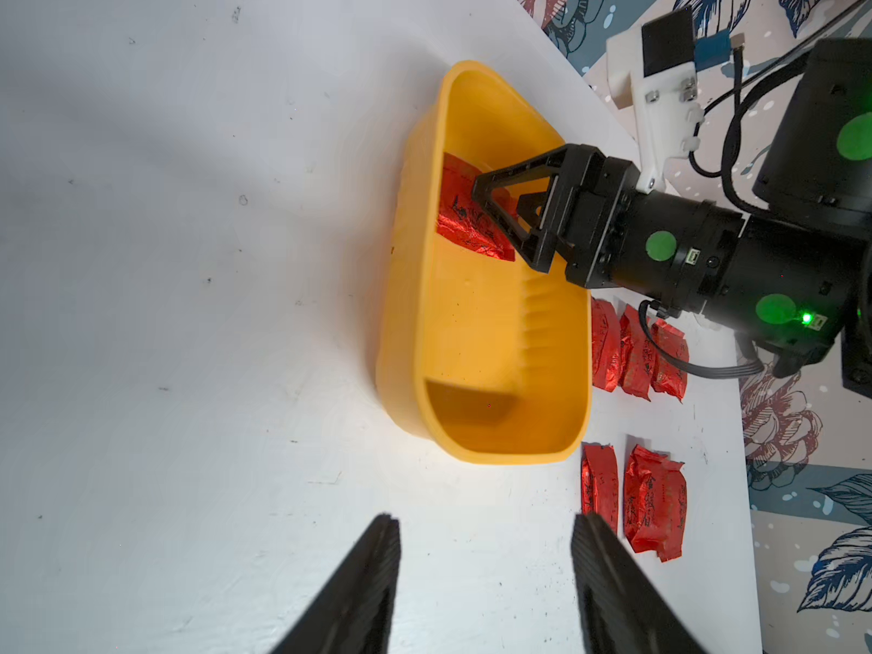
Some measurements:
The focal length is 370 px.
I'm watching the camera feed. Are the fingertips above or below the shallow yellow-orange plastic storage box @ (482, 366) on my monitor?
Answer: below
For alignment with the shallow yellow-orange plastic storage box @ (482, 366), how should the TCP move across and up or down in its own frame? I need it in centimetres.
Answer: 0.5 cm to the left; 7.4 cm down
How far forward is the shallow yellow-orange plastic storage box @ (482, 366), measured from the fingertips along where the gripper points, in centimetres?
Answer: 18.1 cm
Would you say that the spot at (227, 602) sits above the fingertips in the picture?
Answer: no
